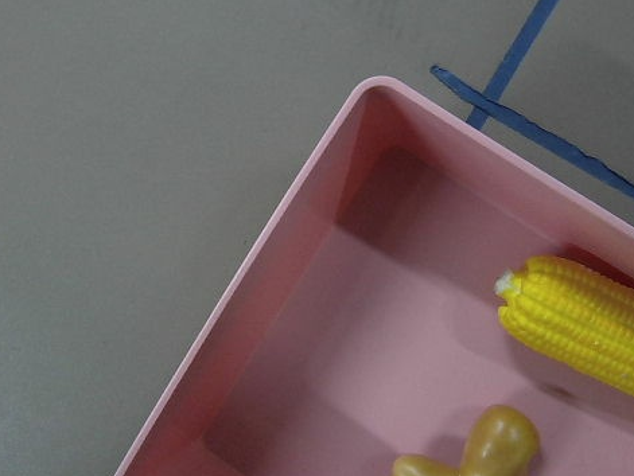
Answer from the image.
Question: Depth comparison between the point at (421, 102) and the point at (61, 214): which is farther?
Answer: the point at (61, 214)

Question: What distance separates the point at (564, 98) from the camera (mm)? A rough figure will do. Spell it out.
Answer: three hundred fifty-three millimetres

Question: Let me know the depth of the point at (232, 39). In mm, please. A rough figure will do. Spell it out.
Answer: three hundred eighty-four millimetres

